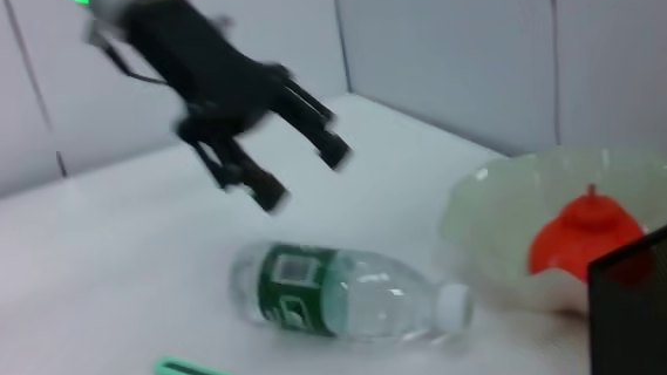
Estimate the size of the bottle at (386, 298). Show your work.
Actual size ≈ 18.2 cm
Edges: (232, 283), (472, 307)
Apparent size = √((472 − 232)² + (307 − 283)²) = 241 px
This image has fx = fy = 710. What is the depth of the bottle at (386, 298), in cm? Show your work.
Depth = focal length × actual size ÷ apparent size = 710 × 18.2 ÷ 241 = 53.6 cm
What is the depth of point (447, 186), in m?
0.728
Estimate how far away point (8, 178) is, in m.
0.858
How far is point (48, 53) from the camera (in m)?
0.843
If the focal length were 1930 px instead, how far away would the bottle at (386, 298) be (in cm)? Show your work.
Depth = focal length × actual size ÷ apparent size = 1930 × 18.2 ÷ 241 = 145.8 cm
